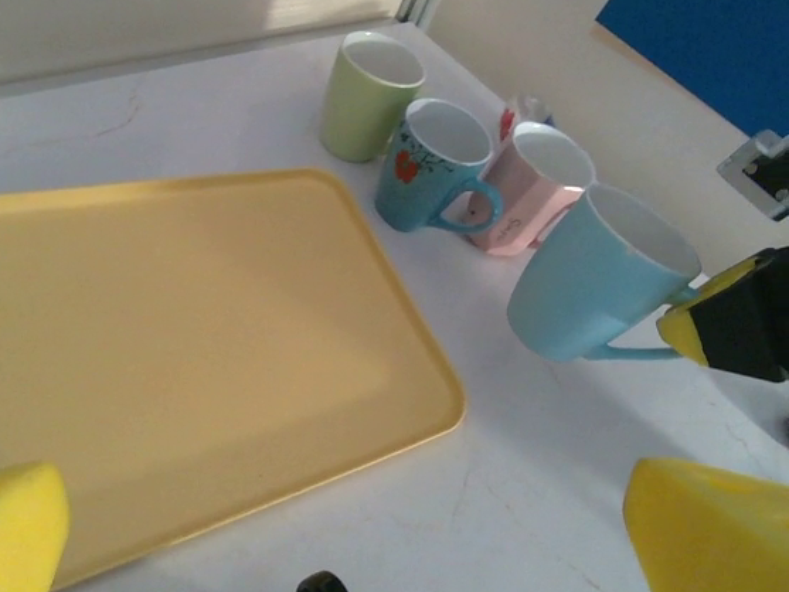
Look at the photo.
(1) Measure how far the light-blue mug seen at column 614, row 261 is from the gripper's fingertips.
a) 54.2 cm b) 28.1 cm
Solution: b)
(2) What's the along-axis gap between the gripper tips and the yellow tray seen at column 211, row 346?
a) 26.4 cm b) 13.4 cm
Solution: a)
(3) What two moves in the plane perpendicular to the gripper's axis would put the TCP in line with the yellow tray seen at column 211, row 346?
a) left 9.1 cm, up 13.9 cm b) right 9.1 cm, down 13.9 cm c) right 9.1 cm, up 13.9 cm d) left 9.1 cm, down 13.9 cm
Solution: d)
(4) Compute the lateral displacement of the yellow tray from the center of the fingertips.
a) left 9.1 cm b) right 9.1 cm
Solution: a)
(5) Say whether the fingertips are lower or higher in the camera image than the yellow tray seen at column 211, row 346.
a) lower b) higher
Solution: a)
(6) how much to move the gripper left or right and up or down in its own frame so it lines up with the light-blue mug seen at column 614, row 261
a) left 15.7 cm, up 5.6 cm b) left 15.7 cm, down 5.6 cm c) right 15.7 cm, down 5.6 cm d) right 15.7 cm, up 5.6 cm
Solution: c)
